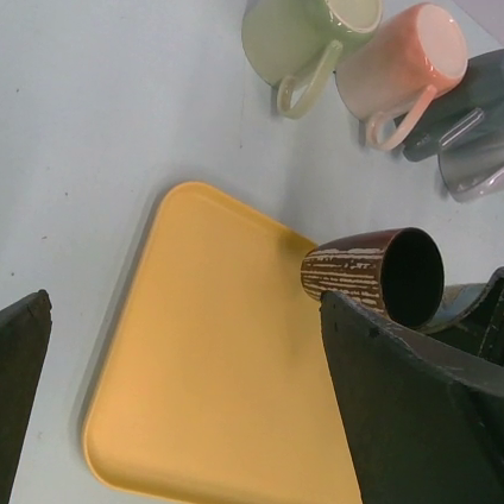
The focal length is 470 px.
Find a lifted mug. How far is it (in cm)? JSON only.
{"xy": [376, 272], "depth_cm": 28.8}
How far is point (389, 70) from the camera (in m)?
0.419
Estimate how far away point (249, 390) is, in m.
0.358
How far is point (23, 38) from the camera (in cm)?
31.6
